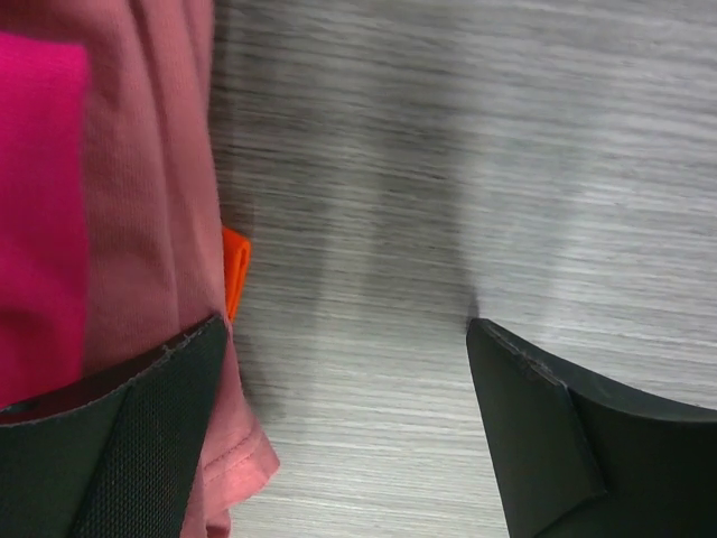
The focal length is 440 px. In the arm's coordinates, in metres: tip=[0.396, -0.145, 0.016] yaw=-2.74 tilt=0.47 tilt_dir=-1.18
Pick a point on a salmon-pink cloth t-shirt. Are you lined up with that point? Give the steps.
Salmon-pink cloth t-shirt: at (150, 182)
Where the gripper would land: (349, 320)
Offset right in the image ≈ -0.049 m
Offset up in the image ≈ 0.052 m
Image right, in the arm's axes = (cos(yaw), sin(yaw)) = (cos(-2.74), sin(-2.74)) = (-0.920, -0.391)
Image up, in the arm's axes = (-sin(yaw), cos(yaw)) = (0.391, -0.920)
Move = offset right · image right + offset up · image up = -0.049 · (-0.920, -0.391) + 0.052 · (0.391, -0.920) = (0.065, -0.029) m
Goal = tip + move = (0.396, -0.145) + (0.065, -0.029) = (0.461, -0.174) m
Length of the move = √(0.065² + (-0.029)²) = 0.071 m
Lined up (within 0.02 m)? 0.071 ≥ 0.02, so no
